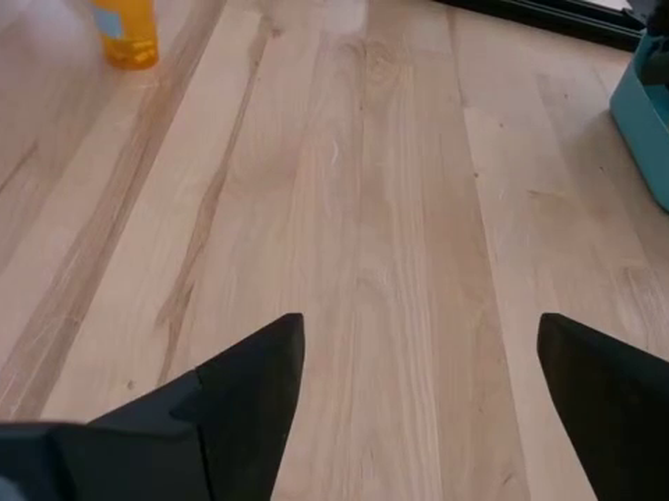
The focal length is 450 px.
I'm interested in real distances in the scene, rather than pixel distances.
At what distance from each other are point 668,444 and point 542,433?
20.5 centimetres

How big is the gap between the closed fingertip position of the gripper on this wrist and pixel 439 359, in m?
0.162

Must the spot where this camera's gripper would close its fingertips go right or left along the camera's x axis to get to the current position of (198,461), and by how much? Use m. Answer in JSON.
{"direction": "left", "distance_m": 0.038}

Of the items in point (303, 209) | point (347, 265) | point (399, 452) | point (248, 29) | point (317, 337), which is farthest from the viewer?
point (248, 29)

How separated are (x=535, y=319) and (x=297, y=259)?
160mm

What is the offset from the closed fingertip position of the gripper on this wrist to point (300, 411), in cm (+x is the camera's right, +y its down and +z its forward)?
(-3.8, 6.2, 12.2)

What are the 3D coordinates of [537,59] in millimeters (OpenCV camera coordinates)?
(235, -223, 502)

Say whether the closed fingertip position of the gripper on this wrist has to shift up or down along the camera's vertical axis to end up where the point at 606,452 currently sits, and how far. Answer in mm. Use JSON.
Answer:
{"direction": "down", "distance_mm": 17}

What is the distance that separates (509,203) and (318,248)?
0.533ft

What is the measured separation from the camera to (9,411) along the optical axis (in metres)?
0.212

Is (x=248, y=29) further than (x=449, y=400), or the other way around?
(x=248, y=29)

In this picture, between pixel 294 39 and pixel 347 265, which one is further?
pixel 294 39

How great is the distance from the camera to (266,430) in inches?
3.22

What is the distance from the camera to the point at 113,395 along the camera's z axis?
0.222 metres

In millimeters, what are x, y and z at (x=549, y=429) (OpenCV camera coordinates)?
(121, 101, 242)

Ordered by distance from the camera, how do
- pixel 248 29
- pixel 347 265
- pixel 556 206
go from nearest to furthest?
1. pixel 347 265
2. pixel 556 206
3. pixel 248 29

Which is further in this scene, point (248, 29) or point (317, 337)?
point (248, 29)

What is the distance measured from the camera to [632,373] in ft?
0.224

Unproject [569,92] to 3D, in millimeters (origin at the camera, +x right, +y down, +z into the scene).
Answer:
(257, -173, 471)

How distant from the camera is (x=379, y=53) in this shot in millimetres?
447

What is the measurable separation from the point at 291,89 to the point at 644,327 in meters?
0.328

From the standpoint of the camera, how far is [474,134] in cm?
39.3

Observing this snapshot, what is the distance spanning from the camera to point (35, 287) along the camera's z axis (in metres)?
0.248

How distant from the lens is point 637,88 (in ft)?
1.326

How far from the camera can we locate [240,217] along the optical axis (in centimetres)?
29.7

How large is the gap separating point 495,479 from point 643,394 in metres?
0.186

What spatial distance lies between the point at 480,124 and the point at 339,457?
31.3 cm
